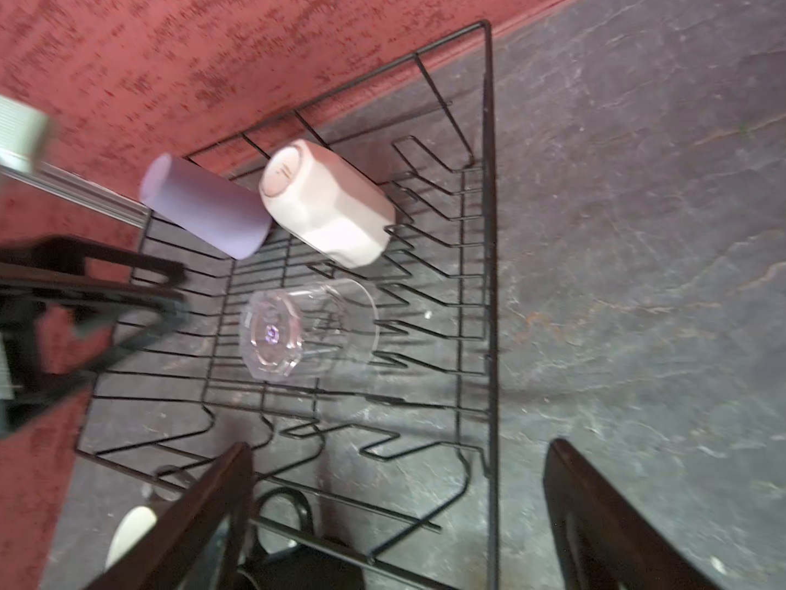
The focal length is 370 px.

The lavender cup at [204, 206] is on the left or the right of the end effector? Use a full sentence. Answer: With the gripper as reference, the lavender cup at [204, 206] sits to the left.
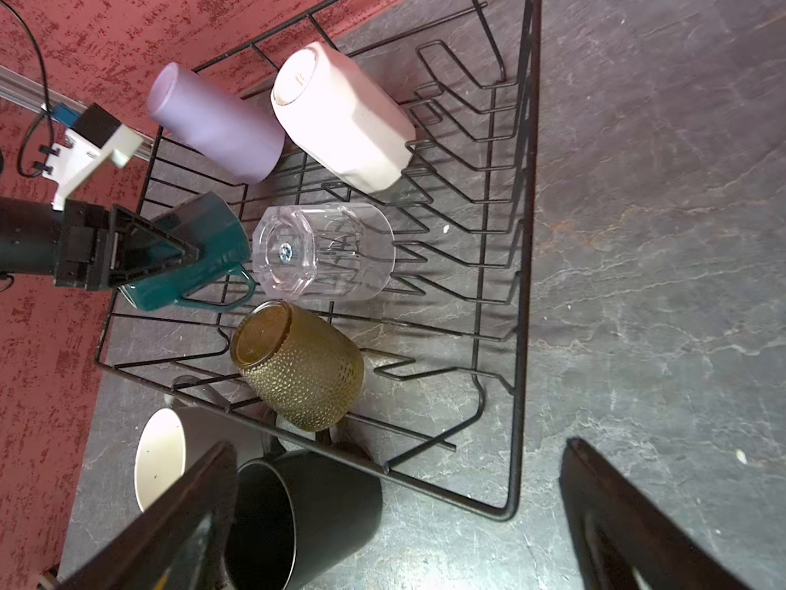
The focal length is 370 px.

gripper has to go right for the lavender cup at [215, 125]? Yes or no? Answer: No.
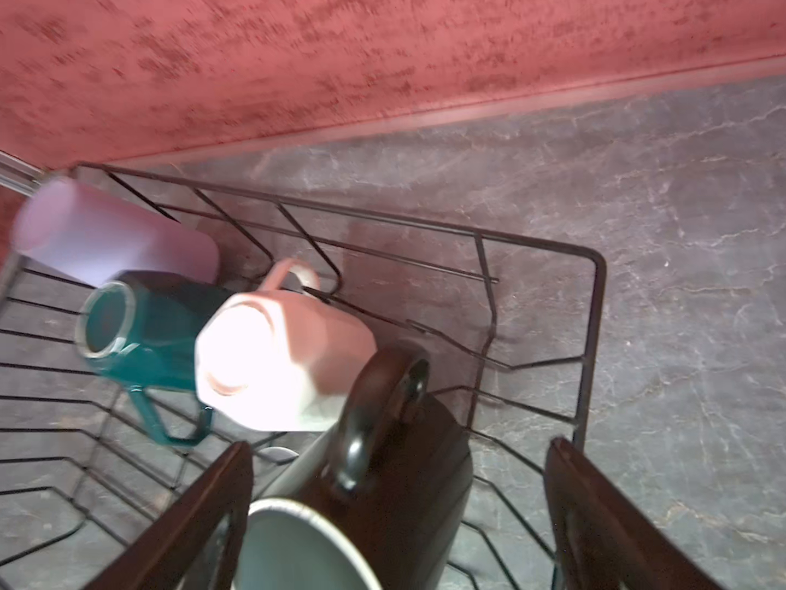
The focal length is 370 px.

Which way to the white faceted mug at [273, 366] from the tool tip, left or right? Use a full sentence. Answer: From the hand's current position, the white faceted mug at [273, 366] is to the left.
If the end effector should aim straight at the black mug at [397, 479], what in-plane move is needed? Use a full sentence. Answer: To point right at the black mug at [397, 479], I need to shift 0.3 cm to the right and 5.9 cm down.
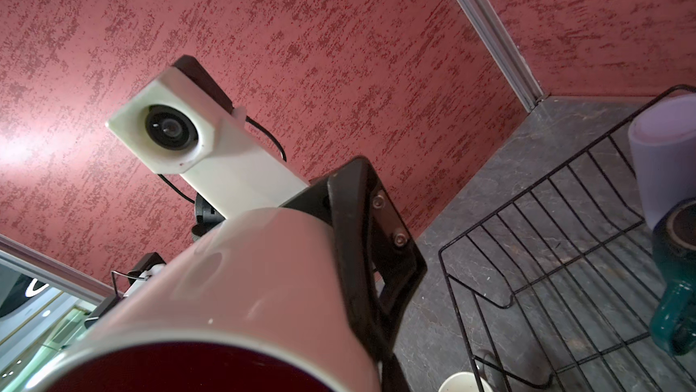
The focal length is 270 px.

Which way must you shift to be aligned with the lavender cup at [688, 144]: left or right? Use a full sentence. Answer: Relative to the end effector, the lavender cup at [688, 144] falls on the right.
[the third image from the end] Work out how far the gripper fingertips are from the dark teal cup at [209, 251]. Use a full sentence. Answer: The dark teal cup at [209, 251] is located 32.9 cm from the end effector's fingertips.
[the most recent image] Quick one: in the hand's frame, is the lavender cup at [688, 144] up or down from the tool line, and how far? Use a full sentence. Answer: According to the wrist camera, the lavender cup at [688, 144] sits relative to the claw's center line at 3.1 cm up.
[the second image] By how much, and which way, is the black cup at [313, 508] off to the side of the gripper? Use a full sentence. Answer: The lateral move that lines the hand up with the black cup at [313, 508] is 5.2 cm to the left.
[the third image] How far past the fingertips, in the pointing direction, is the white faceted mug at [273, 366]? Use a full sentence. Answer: In the gripper's forward direction, the gap from the tips to the white faceted mug at [273, 366] measures 8.2 cm.
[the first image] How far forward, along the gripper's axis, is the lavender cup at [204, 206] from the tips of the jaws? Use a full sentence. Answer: The gripper's remaining advance to be level with the lavender cup at [204, 206] is 33.7 cm.
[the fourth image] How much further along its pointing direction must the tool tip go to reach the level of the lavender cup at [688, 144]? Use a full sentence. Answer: The remaining forward travel before the fingers are even with the lavender cup at [688, 144] is 17.0 cm.
